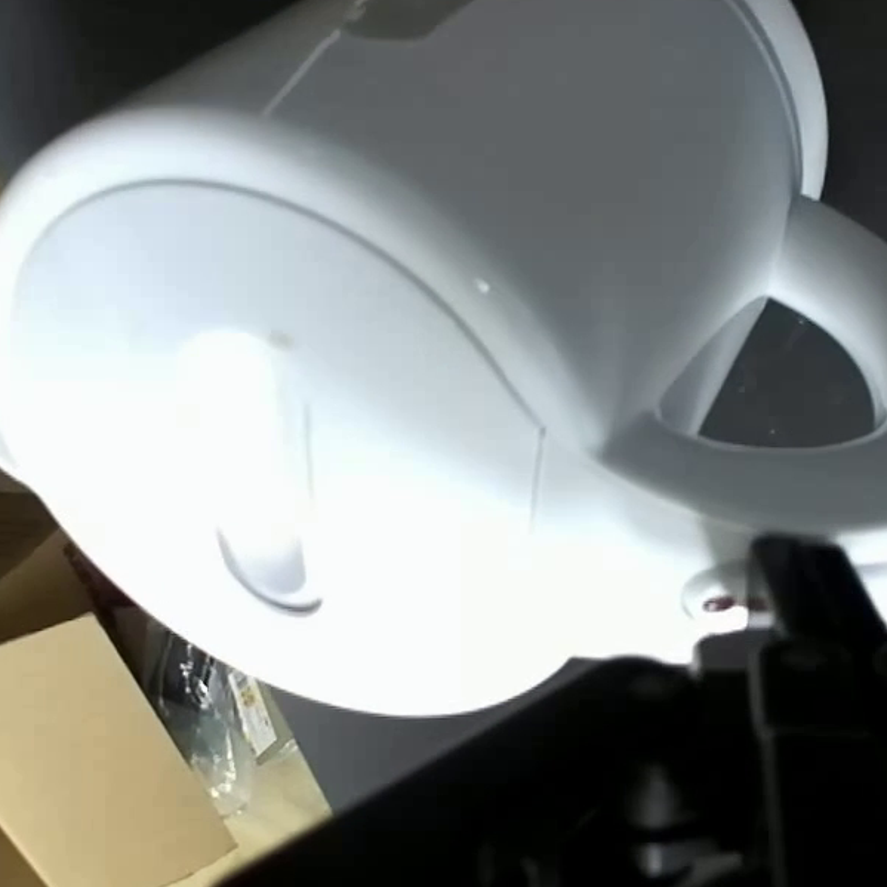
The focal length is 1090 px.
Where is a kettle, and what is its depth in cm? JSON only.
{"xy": [559, 148], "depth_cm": 17.7}
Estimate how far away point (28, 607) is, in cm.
165.8
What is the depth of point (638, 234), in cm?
18.5
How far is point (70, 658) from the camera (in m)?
1.536
